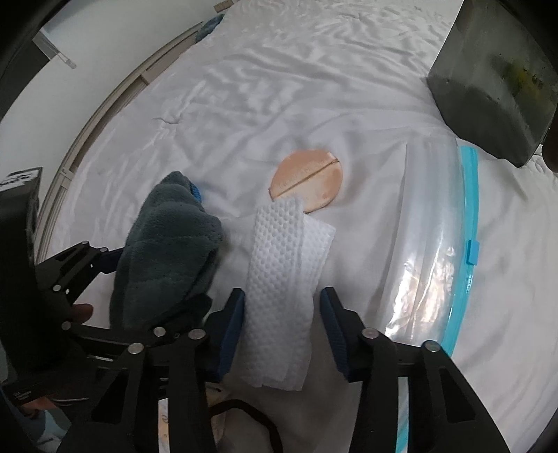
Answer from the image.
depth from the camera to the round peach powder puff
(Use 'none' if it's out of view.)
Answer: 14.5 centimetres.
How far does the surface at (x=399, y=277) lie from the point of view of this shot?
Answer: 10.5 centimetres.
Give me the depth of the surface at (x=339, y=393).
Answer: 9.3 centimetres.
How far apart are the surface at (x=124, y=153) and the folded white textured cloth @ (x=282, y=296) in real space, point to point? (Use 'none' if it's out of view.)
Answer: 37.6 centimetres.
